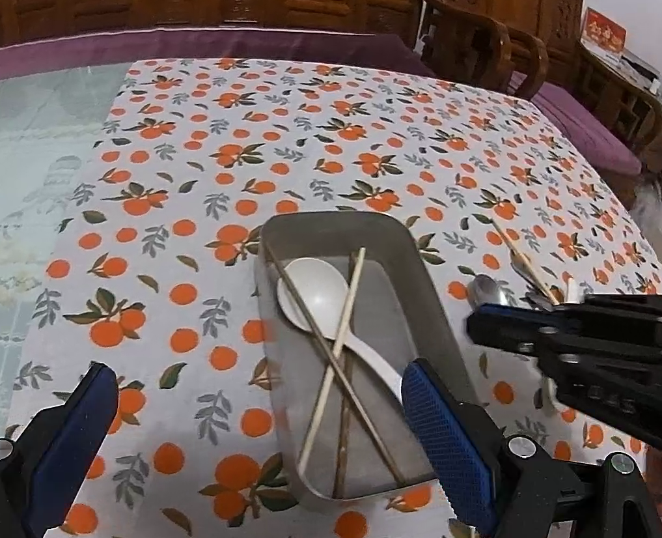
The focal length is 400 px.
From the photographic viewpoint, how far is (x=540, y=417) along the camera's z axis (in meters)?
0.296

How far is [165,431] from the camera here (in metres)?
0.231

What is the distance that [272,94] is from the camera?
0.546 m

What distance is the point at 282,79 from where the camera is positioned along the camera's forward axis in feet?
1.930

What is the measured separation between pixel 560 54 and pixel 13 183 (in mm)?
1864

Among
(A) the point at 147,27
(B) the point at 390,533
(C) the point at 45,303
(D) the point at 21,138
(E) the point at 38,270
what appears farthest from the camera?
(A) the point at 147,27

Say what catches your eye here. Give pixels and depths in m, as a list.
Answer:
- pale chopstick (323, 398): 0.263 m
- metal spoon (483, 286): 0.351 m
- dark chopstick (320, 342): 0.284 m
- grey metal tray (427, 292): 0.299 m

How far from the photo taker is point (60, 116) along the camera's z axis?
437 mm

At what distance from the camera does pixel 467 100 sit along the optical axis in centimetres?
68.4

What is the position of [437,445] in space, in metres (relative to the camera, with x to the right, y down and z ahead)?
(0.030, 0.046, 0.097)

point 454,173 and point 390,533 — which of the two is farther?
point 454,173

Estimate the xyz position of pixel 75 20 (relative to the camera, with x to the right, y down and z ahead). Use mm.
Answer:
(-789, -818, 915)

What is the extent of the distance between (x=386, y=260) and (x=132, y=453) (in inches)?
10.05

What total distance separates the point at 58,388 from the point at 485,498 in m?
0.274

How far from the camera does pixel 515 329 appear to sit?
7.05 inches

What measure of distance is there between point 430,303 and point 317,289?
0.086 meters

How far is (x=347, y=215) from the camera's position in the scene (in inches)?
12.61

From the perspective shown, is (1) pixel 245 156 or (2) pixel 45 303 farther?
(1) pixel 245 156
